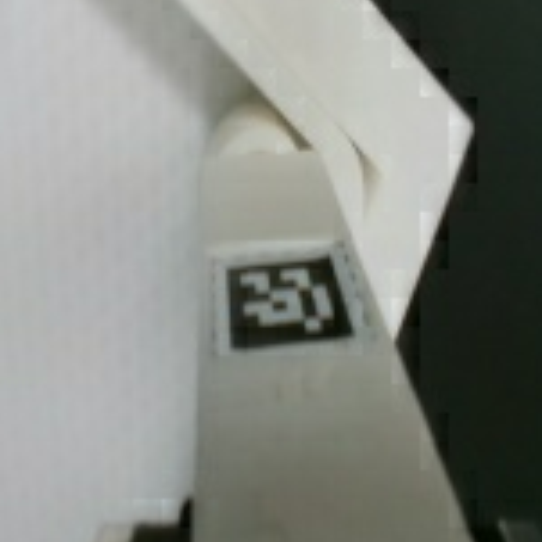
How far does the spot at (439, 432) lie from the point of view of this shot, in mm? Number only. 209
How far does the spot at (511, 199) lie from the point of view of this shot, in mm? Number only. 197
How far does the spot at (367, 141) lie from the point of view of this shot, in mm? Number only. 161
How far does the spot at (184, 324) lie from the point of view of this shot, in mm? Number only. 189
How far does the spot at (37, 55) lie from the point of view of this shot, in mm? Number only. 169
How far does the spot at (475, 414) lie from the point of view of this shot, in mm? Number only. 210
